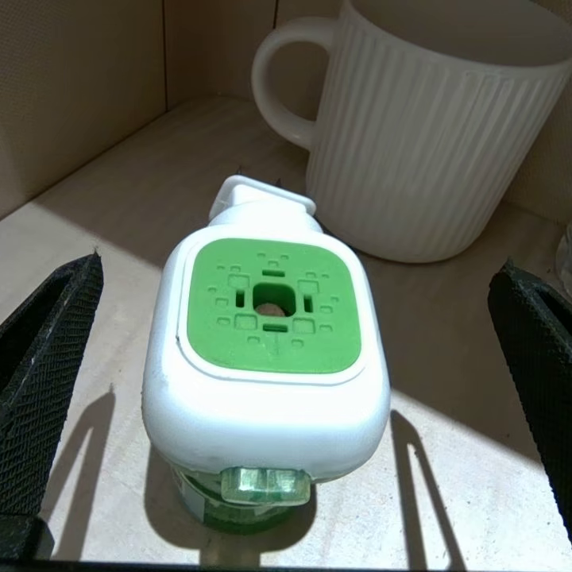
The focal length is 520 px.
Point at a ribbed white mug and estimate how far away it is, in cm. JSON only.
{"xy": [450, 68], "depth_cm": 16.1}
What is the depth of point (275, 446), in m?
0.085
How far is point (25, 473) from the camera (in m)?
0.082
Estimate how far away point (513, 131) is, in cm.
17.6
